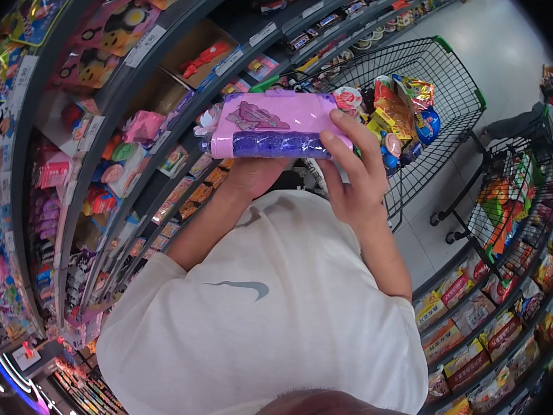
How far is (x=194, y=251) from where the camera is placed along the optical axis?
33.5 centimetres

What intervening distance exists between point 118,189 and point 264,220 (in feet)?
2.074

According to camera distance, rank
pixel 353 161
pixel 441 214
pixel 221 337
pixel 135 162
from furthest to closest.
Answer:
pixel 441 214, pixel 135 162, pixel 353 161, pixel 221 337

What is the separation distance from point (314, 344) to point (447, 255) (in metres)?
1.578

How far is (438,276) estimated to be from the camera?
1150 millimetres

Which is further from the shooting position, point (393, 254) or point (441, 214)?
point (441, 214)

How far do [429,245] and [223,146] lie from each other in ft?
5.022

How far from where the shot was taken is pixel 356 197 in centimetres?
20.9

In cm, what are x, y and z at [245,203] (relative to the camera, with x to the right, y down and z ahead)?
(-4.9, -0.6, 33.7)

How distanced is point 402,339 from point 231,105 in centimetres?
35.7

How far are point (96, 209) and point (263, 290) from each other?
75.4 centimetres

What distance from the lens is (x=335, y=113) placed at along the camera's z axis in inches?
7.36

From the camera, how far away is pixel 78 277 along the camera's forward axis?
77.6cm

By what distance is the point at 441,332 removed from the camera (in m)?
0.794

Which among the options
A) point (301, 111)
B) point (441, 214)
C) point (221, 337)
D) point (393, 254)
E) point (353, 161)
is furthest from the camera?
point (441, 214)

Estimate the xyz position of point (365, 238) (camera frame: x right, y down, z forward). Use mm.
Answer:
(134, 45, 297)

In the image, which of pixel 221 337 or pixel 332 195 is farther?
pixel 332 195

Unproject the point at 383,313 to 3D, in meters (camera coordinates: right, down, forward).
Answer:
(0.136, 0.130, 0.218)

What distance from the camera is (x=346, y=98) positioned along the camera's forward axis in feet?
2.127

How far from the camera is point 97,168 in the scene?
0.522 meters

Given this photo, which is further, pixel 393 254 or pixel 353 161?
pixel 393 254

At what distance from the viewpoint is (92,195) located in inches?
22.12

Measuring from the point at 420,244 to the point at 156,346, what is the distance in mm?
1547
